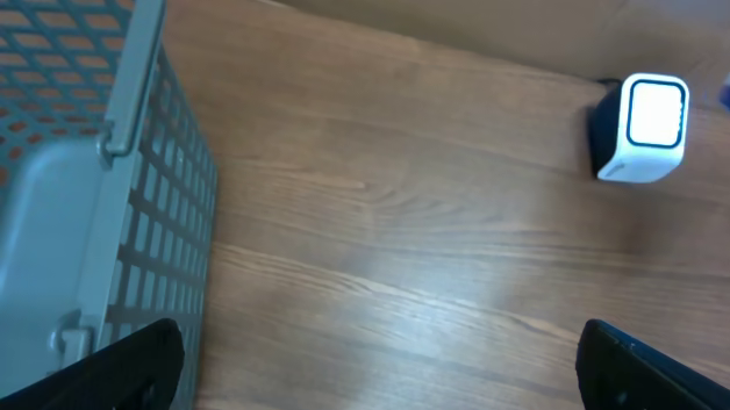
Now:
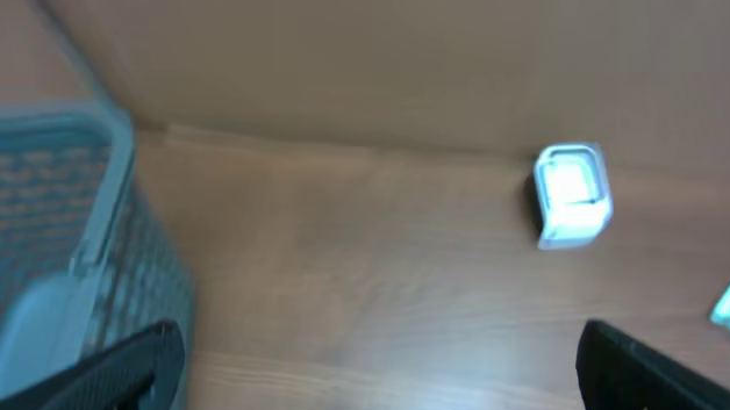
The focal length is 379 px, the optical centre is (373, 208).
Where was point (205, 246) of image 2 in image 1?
[228, 130]
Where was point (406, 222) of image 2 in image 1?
[451, 133]
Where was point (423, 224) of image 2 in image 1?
[470, 139]
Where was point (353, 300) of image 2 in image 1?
[386, 211]
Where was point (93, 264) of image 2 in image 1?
[122, 154]
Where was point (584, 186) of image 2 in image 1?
[663, 123]
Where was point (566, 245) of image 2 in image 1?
[620, 185]
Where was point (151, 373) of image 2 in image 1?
on the gripper
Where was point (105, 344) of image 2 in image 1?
[136, 244]
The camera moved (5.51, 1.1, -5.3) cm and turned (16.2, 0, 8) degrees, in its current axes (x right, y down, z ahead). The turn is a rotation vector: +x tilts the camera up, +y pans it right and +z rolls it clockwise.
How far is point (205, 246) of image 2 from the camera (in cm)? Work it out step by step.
Same point in image 1: (228, 130)
Lens distortion: small
Without the rotation = (228, 130) rotated by (-16.2, 0, -8) degrees = (228, 259)
Shift in x = 228 − 205 = 23 px
Pixels from centre = 228 − 373 = -145 px
Depth = (focal length × move right − pixels from centre × move ahead) ÷ shift = (379 × 5.51 − (-145) × (-5.3)) ÷ 23 = (2088.29 − 768.5) ÷ 23 = 1319.79 ÷ 23 = 57.4 cm
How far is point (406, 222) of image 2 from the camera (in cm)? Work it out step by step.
Same point in image 1: (451, 133)
Lens distortion: small
Without the rotation = (451, 133) rotated by (-16.2, 0, -8) degrees = (446, 231)
Shift in x = 446 − 406 = 40 px
Pixels from centre = 446 − 373 = 73 px
Depth = (focal length × move right − pixels from centre × move ahead) ÷ shift = (379 × 5.51 − 73 × (-5.3)) ÷ 40 = (2088.29 − (-386.9)) ÷ 40 = 2475.19 ÷ 40 = 61.9 cm
